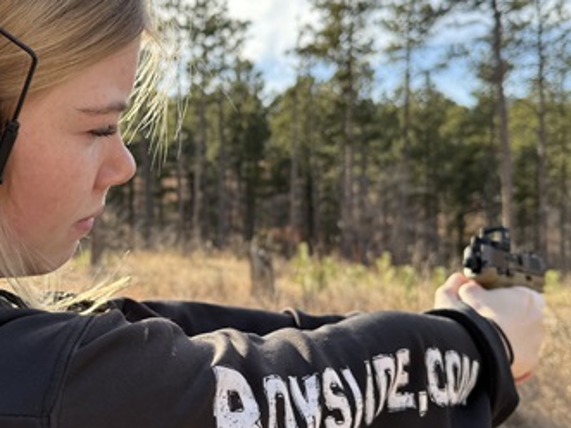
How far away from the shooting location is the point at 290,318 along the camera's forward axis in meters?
1.29

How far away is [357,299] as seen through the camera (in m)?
7.58

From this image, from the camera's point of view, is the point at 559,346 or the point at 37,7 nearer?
the point at 37,7

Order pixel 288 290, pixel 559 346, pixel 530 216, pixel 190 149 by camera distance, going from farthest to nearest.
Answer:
pixel 530 216 > pixel 190 149 > pixel 288 290 > pixel 559 346

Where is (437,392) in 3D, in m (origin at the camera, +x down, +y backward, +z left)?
(0.23, -0.95, -0.20)

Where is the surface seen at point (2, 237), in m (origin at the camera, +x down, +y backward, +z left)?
(0.03, -0.84, 0.35)

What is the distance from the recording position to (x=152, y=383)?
0.67m

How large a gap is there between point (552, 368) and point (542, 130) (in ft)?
75.4

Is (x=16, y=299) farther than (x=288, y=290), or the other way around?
(x=288, y=290)

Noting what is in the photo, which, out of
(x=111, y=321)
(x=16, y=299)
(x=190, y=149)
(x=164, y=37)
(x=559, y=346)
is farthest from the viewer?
(x=190, y=149)

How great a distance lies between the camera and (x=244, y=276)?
10924 mm

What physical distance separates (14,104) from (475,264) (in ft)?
3.10

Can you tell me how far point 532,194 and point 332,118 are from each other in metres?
16.6

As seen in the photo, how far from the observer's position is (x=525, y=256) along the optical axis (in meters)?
1.46

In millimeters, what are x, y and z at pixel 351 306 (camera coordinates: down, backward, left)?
(927, -7200, -644)

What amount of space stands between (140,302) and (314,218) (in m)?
42.7

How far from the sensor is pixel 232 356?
76 centimetres

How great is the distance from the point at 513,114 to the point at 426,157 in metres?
8.54

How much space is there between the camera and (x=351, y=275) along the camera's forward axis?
1077 centimetres

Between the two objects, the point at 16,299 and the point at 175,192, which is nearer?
the point at 16,299

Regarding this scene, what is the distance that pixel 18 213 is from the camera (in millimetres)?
837

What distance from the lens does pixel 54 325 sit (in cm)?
67

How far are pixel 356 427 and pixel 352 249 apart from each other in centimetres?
2880
